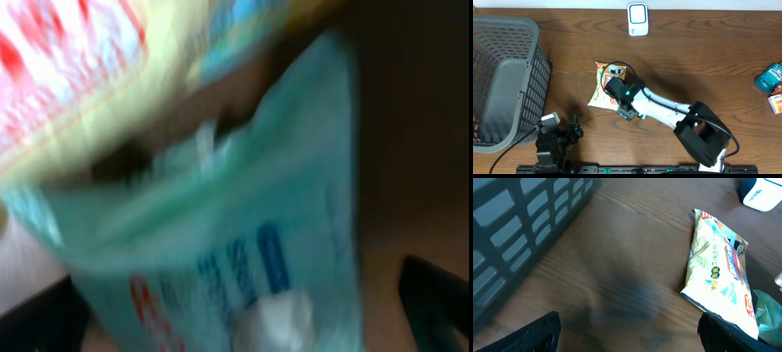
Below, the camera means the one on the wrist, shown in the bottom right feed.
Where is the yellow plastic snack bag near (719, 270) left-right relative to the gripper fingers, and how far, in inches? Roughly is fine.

About 5 in to the right, I think.

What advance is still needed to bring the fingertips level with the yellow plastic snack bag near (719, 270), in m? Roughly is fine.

I'd say 0.12 m.

